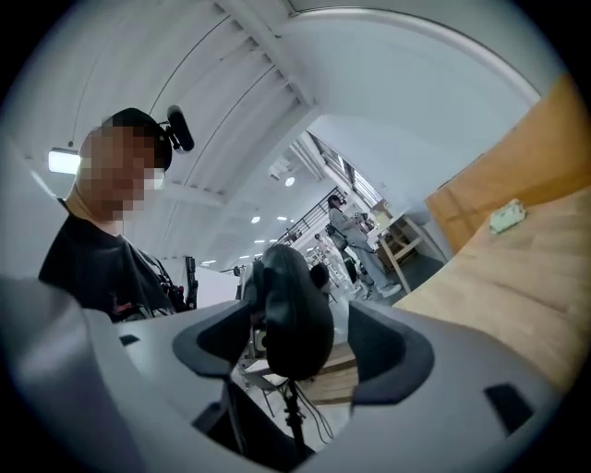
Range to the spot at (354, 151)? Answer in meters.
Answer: 1.80 metres.
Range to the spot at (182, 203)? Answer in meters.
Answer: 1.64 metres.
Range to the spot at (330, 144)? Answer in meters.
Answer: 2.42 metres.
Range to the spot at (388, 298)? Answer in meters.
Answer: 1.46 metres.
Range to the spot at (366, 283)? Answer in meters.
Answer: 2.28 metres.
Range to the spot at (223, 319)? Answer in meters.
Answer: 0.07 metres.
